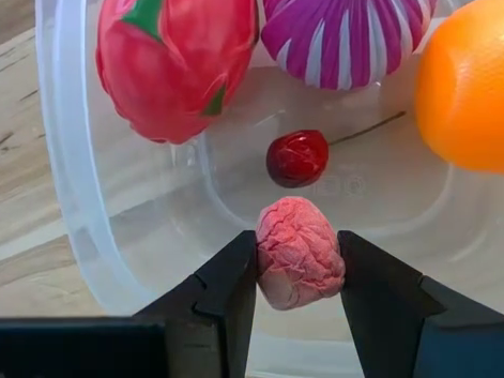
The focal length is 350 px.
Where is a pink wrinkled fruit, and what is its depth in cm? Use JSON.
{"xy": [299, 255], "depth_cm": 9.1}
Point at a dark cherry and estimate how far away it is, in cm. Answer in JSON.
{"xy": [299, 159], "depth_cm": 11.8}
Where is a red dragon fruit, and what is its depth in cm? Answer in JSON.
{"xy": [174, 58], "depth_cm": 9.3}
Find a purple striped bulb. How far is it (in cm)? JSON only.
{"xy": [347, 35], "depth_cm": 9.0}
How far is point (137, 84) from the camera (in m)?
0.099
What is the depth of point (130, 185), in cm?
15.5
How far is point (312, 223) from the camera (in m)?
0.096
